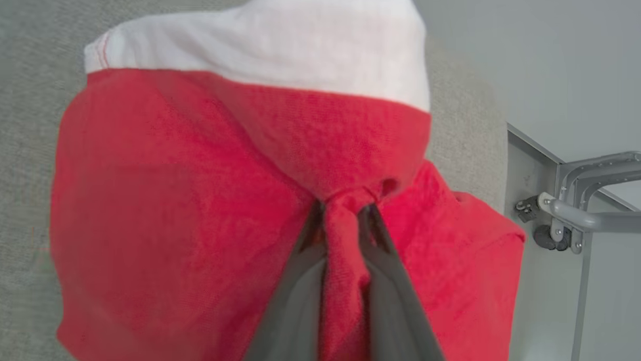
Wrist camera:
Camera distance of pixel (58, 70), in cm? 17.3 centimetres.
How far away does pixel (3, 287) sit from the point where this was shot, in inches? It's 5.9 inches away.
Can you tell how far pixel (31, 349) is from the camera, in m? Looks like 0.151 metres.
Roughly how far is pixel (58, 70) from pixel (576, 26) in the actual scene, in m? My estimate is 0.640 metres.
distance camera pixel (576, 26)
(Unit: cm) I'd say 46.6 centimetres.
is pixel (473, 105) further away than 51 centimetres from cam Nope
